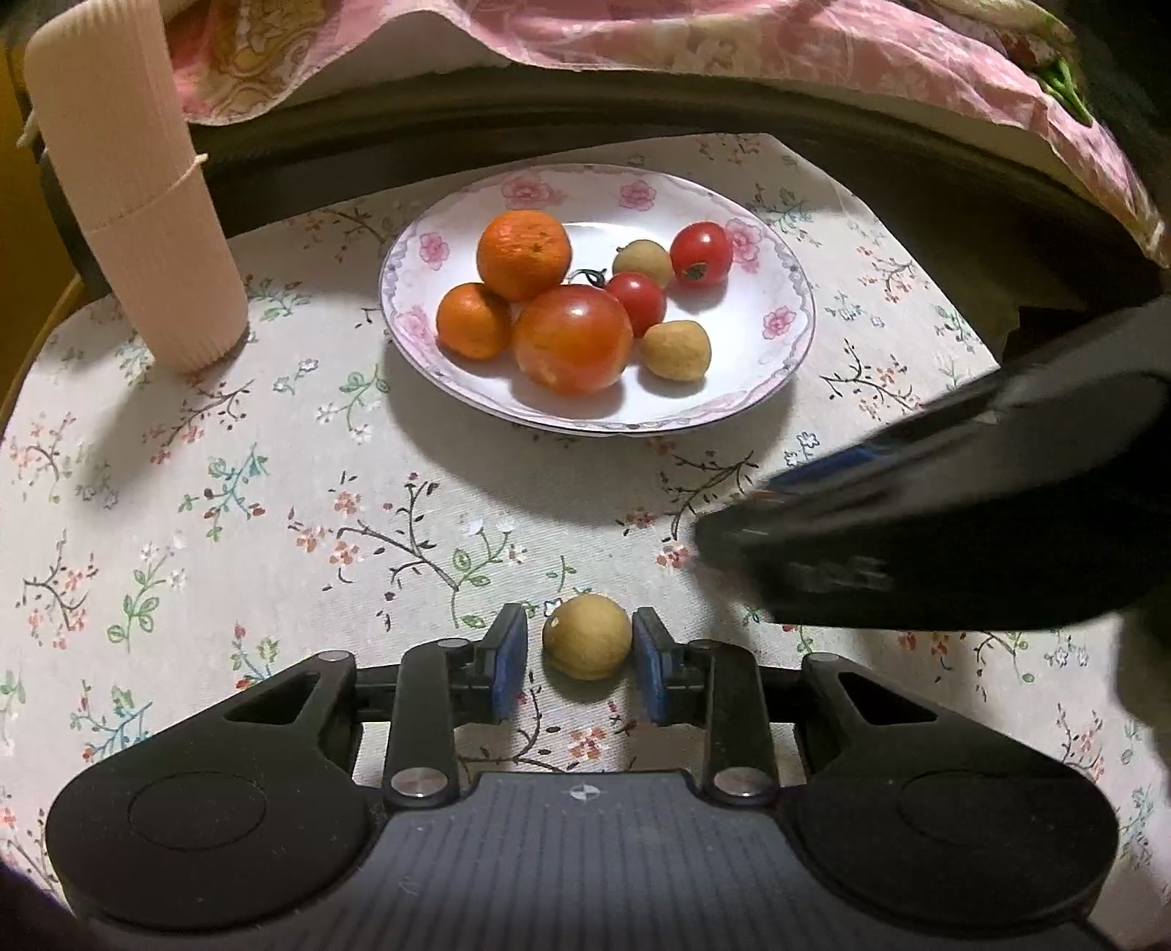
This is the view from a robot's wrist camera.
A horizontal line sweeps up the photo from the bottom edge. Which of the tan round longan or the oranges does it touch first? the tan round longan
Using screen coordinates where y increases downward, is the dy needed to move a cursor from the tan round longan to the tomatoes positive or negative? negative
